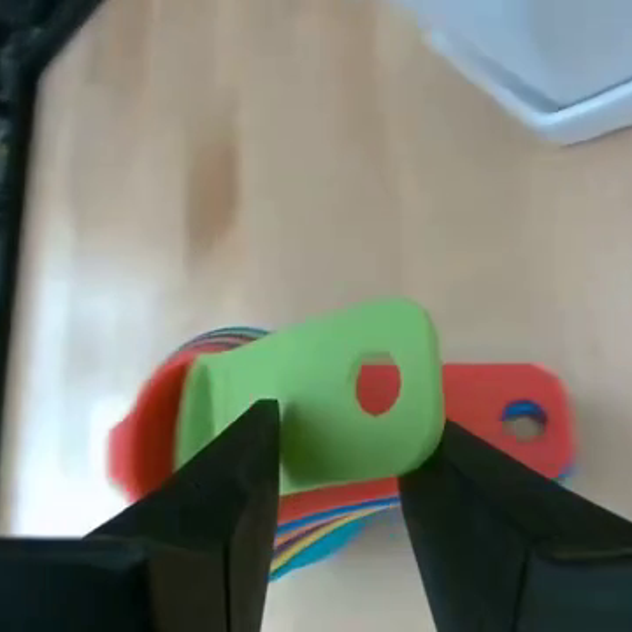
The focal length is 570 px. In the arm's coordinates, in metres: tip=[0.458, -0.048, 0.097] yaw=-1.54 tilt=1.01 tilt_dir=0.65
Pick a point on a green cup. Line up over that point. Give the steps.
Green cup: pixel (320, 395)
Spot straight below the gripper: (334, 420)
Error right in the image ≈ 0.001 m
Error up in the image ≈ 0.003 m
Image right, in the arm's axes = (cos(yaw), sin(yaw)) = (cos(-1.54), sin(-1.54)) = (0.031, -1.000)
Image up, in the arm's axes = (-sin(yaw), cos(yaw)) = (1.000, 0.031)
Move = error right × image right + error up × image up = 0.001 × (0.031, -1.000) + 0.003 × (1.000, 0.031) = (0.003, -0.001) m
New position = tip + move = (0.458, -0.048) + (0.003, -0.001) = (0.461, -0.049) m
Distance to move = √(0.003² + (-0.001)²) = 0.003 m
Lined up to begin with (within 0.02 m)? 0.003 < 0.02, so yes
